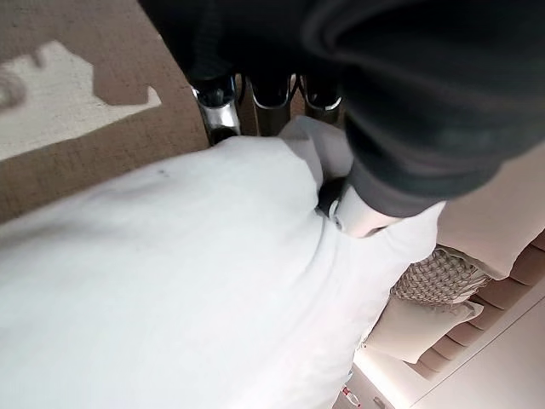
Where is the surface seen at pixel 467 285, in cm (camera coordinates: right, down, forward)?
(65.1, 22.7, 91.9)

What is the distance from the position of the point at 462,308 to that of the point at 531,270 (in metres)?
0.26

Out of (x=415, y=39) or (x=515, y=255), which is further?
(x=515, y=255)

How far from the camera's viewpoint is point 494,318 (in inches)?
41.46

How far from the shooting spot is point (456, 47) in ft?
0.35

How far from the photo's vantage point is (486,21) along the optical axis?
0.319ft

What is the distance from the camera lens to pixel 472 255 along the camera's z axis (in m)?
0.86

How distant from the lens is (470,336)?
1139 mm

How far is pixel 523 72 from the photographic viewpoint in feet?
0.35

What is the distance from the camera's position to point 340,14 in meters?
0.13

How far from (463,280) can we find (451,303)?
0.422 ft

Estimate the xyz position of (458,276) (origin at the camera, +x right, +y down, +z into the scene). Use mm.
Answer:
(608, 191, 902)

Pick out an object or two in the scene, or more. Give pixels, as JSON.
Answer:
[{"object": "patterned cushion", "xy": [438, 278]}, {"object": "white cloth", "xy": [213, 255]}]

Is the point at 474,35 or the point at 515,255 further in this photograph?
the point at 515,255

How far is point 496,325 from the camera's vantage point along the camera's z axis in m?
1.06

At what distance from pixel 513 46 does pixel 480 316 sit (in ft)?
4.26

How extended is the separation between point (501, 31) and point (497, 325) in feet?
4.38
